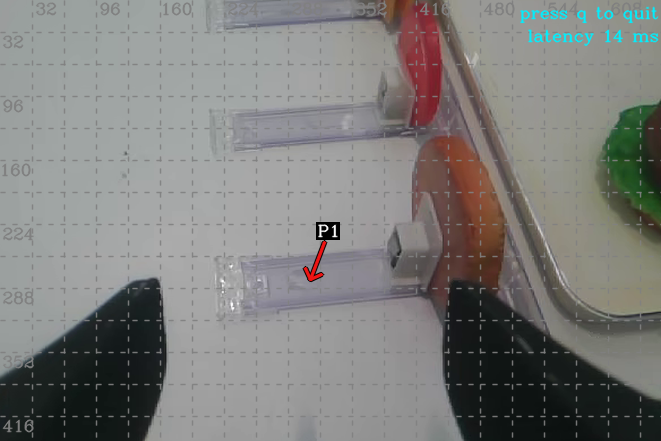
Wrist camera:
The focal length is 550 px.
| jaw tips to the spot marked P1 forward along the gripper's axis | 7.6 inches |
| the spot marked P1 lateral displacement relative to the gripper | Right by 0.3 inches |
